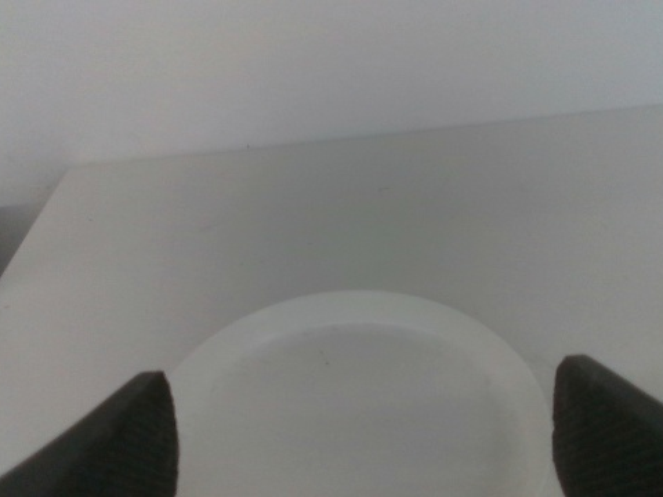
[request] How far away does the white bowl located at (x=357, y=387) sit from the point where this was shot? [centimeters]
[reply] I'd say 32.5 cm.
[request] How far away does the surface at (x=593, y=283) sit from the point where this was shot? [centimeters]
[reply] I'd say 38.9 cm.
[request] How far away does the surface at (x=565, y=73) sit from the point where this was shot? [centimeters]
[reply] I'd say 61.3 cm.
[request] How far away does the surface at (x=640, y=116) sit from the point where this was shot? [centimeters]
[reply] I'd say 61.6 cm.
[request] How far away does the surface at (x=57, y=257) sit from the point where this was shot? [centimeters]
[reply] I'd say 47.6 cm.
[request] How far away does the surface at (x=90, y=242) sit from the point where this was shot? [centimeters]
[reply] I'd say 49.1 cm.
